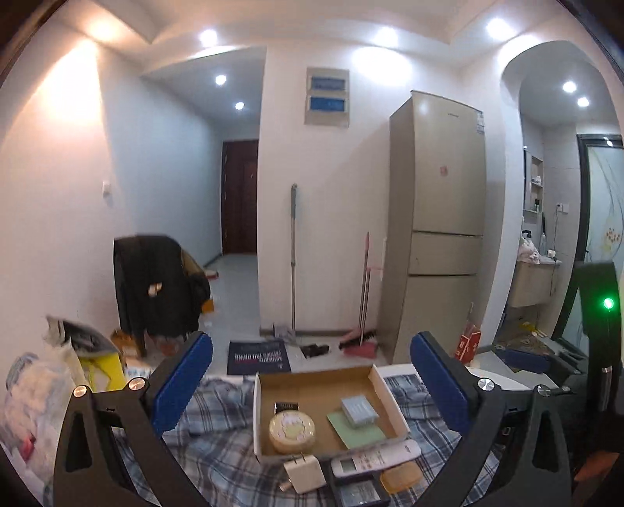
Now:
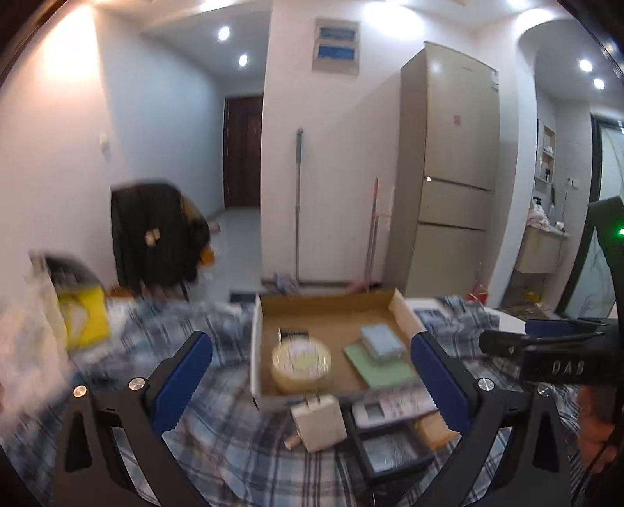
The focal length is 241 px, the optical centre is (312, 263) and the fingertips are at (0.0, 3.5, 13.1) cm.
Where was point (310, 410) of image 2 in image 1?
[298, 466]
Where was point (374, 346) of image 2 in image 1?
[351, 415]
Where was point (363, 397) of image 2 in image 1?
[340, 455]
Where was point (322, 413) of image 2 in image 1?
[307, 468]
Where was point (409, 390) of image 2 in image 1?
[377, 449]
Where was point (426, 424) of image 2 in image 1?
[389, 475]
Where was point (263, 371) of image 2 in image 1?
[262, 436]
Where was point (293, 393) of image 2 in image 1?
[285, 453]
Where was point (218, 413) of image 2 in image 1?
[229, 465]
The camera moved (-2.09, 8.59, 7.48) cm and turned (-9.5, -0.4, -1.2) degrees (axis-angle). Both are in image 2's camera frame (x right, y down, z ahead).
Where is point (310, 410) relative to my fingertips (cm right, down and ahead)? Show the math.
Same point in image 1: (298, 466)
Lens distortion: too large to triangulate
Estimated depth ≈ 20.0 cm
Right of the camera ≈ -0.2 cm
Down from the camera ≈ 14.2 cm
Offset = (right, down, depth) - fingertips = (-0.2, 14.2, 20.0) - (0.0, 3.5, 13.1) = (-0.2, 10.7, 6.9) cm
Is that point where the fingertips would close? no
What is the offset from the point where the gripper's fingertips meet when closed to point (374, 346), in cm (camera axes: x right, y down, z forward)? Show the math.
Same point in image 1: (351, 415)
Lens distortion: too large to triangulate
Estimated depth ≈ 31.0 cm
Right of the camera ≈ 8.6 cm
Down from the camera ≈ 11.5 cm
Offset = (right, down, depth) - fingertips = (8.6, 11.5, 31.0) - (0.0, 3.5, 13.1) = (8.6, 8.0, 17.9) cm
Is that point where the fingertips would close? no
